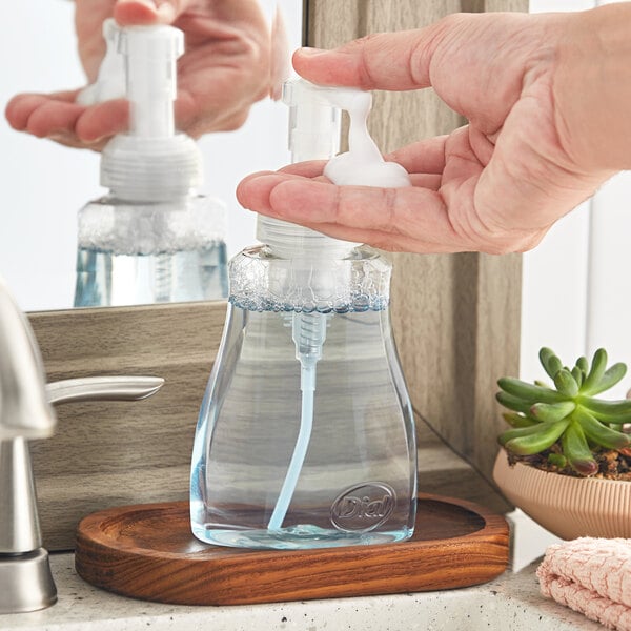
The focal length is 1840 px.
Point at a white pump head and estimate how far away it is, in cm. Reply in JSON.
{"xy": [326, 146], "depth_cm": 67.9}
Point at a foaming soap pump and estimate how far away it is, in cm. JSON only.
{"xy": [307, 373], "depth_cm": 68.6}
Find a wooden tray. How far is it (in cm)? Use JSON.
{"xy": [280, 574], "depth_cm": 66.4}
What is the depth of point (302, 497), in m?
0.688
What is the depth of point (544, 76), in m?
0.602
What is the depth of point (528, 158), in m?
0.603
